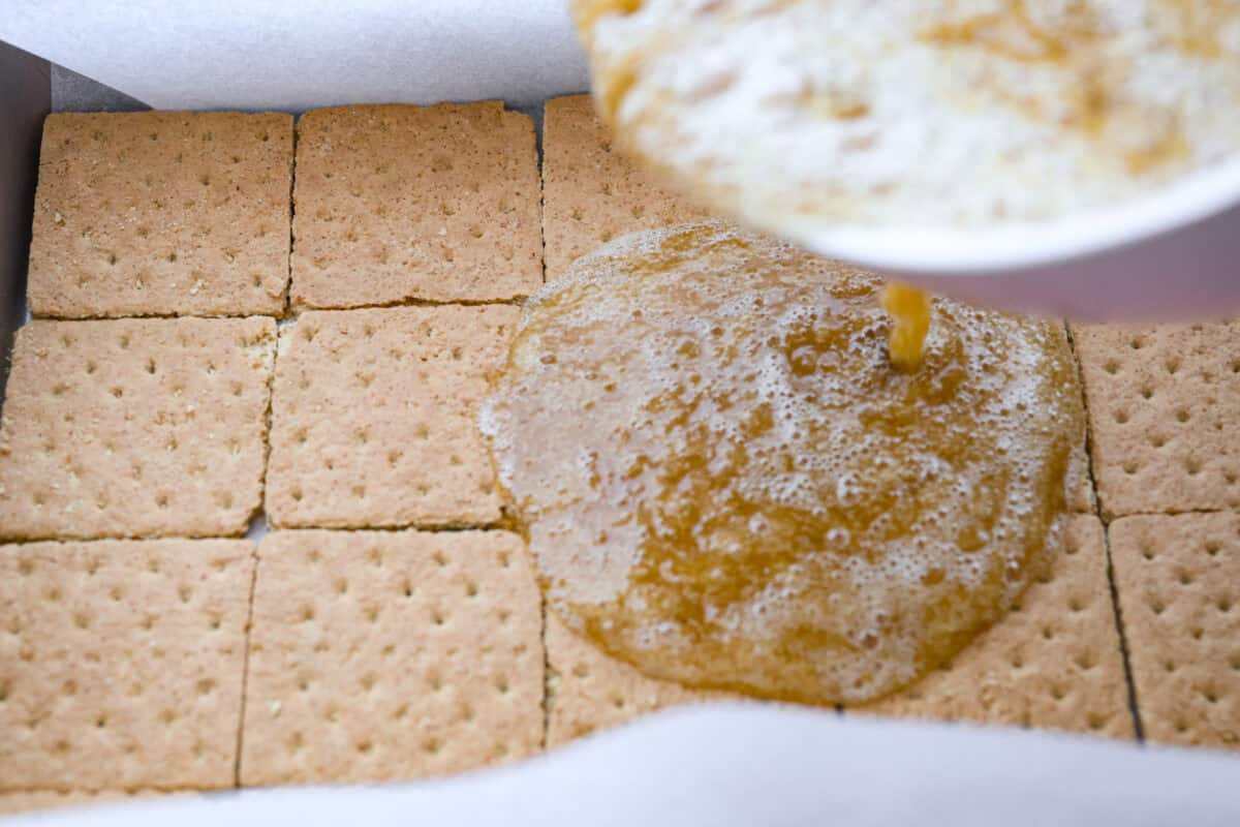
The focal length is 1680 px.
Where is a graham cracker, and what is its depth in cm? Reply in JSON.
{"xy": [390, 654], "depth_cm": 35.4}
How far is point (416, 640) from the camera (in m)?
0.35
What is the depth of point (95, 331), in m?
0.39
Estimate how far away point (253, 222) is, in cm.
39.7
